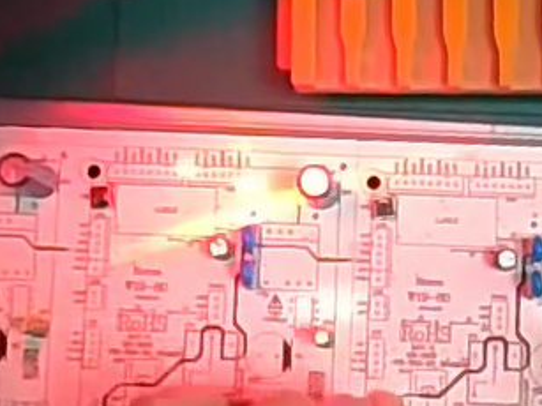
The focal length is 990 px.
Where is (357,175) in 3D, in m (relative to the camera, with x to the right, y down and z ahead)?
(0.026, -0.008, 0.302)

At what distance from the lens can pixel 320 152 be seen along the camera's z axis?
11.96 inches

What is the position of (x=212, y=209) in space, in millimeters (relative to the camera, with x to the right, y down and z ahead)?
(-17, 2, 306)

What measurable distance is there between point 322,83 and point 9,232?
10.9 centimetres

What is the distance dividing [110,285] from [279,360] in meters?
0.06

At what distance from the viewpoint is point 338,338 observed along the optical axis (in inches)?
11.65

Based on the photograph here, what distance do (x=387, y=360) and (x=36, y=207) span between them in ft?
0.38

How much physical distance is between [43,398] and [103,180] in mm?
67

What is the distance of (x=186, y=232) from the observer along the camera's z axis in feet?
1.01

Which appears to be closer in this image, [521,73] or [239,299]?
[521,73]

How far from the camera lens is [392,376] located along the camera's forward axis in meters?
0.29

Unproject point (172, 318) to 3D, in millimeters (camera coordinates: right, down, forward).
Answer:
(-29, 35, 303)

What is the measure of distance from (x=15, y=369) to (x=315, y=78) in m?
0.13

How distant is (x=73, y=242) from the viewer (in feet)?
1.02

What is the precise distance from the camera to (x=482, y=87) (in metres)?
0.27

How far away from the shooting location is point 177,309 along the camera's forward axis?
11.95 inches

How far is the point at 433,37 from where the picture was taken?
10.48 inches

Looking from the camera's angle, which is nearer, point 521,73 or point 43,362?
point 521,73

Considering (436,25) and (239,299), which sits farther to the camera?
(239,299)

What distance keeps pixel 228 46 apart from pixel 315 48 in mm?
42

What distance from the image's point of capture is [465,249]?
29.4 cm
